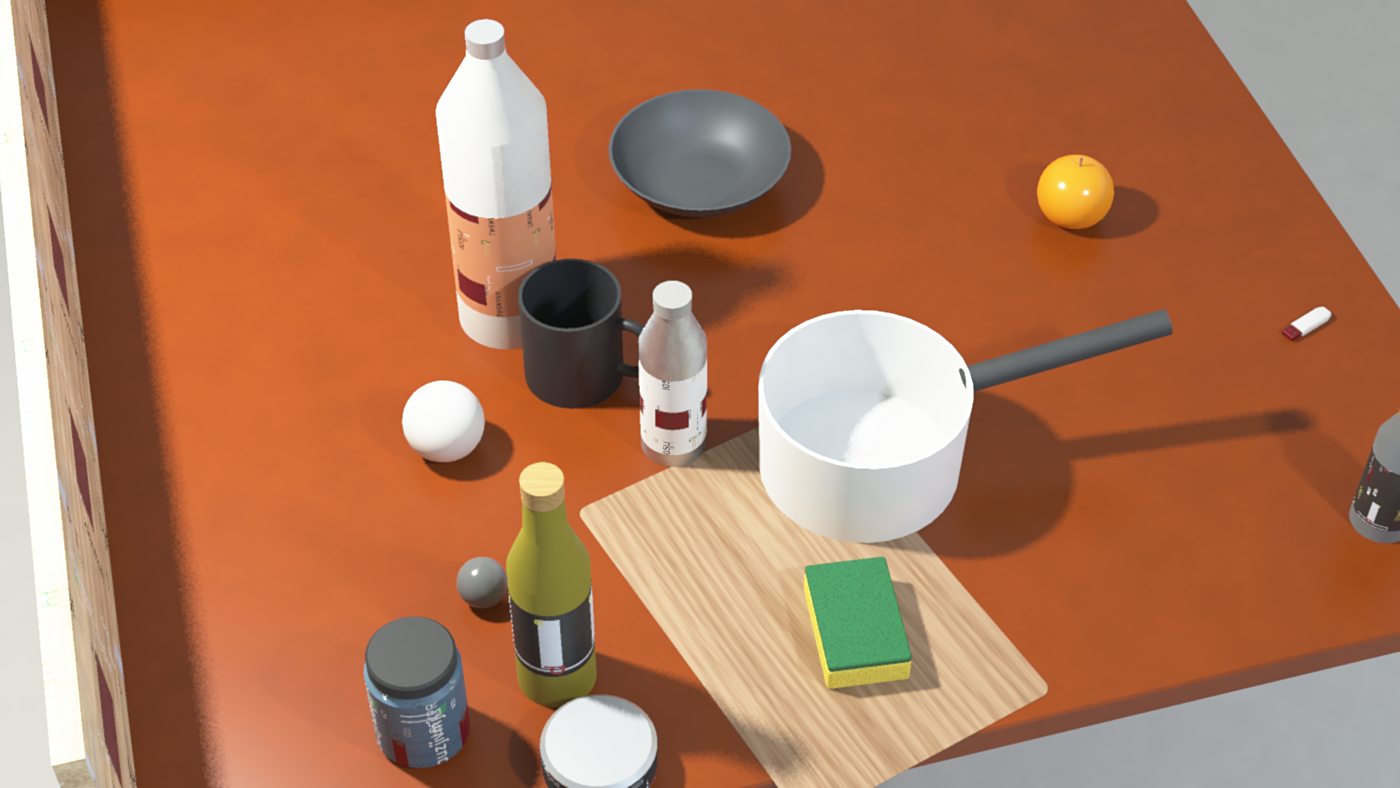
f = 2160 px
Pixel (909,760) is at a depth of 1.6 m.
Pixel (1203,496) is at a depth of 1.8 m.
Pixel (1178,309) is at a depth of 1.9 m.
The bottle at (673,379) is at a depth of 1.7 m.
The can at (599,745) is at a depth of 1.6 m.
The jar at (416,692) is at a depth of 1.5 m.
